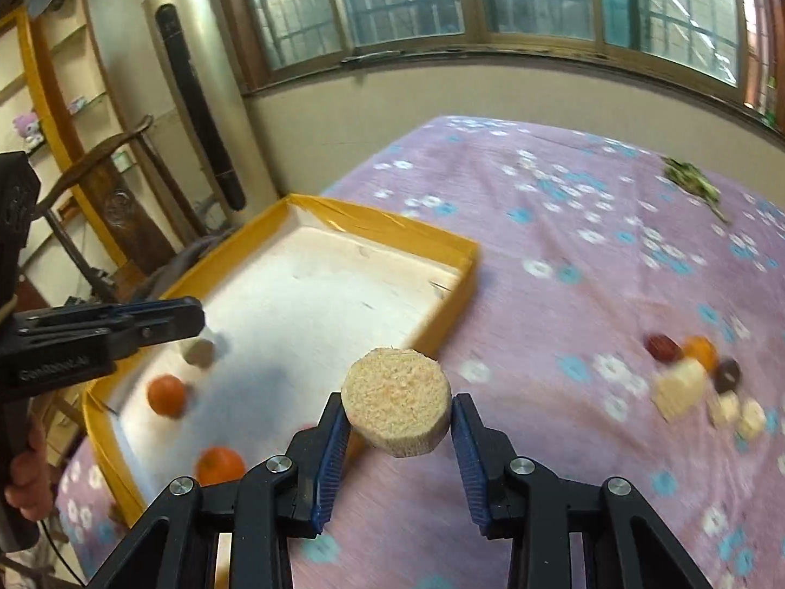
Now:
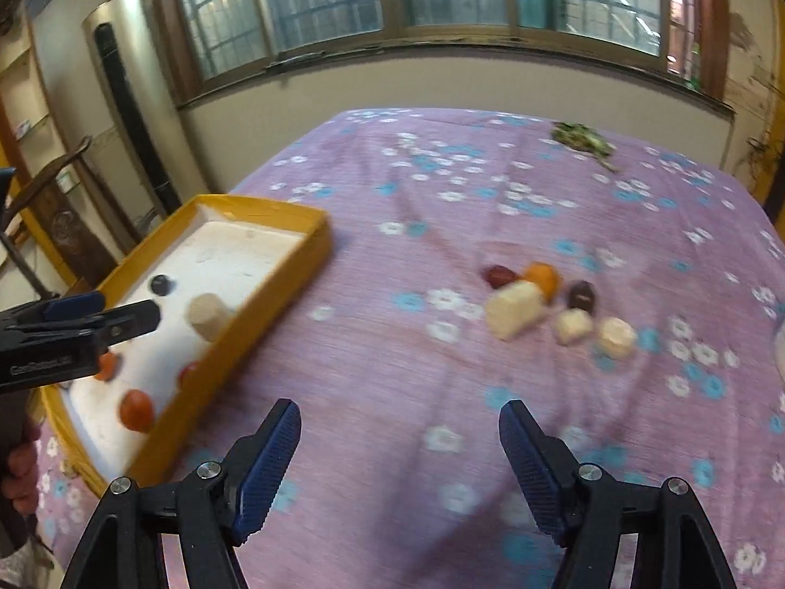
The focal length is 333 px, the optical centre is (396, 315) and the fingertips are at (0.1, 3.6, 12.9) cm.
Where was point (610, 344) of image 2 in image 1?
[747, 427]
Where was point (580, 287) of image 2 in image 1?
[730, 366]
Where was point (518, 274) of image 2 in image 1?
[678, 346]
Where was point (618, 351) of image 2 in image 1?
[752, 434]
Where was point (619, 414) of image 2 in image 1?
[746, 496]
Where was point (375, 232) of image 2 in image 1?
[519, 271]
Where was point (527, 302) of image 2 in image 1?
[698, 384]
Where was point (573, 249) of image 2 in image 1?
[714, 316]
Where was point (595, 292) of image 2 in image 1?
[740, 371]
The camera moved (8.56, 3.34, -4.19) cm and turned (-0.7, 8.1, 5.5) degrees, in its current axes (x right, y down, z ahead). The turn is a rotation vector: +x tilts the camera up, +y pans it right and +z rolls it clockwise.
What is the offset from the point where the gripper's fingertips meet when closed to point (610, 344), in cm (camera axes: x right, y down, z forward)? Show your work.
Same point in image 1: (747, 427)
Lens distortion: too large to triangulate
Estimated depth ≈ 19.7 cm
Right of the camera ≈ 14.9 cm
Down from the camera ≈ 2.0 cm
From the fingertips = (right, down, depth) - fingertips = (14.9, 2.0, 19.7) - (0.1, 3.6, 12.9) = (14.8, -1.6, 6.8) cm
Between the fingers? no
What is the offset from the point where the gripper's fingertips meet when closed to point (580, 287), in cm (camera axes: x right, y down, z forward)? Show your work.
Same point in image 1: (730, 366)
Lens distortion: too large to triangulate
Estimated depth ≈ 22.2 cm
Right of the camera ≈ 13.8 cm
Down from the camera ≈ -2.1 cm
From the fingertips = (right, down, depth) - fingertips = (13.8, -2.1, 22.2) - (0.1, 3.6, 12.9) = (13.7, -5.7, 9.3) cm
Between the fingers? no
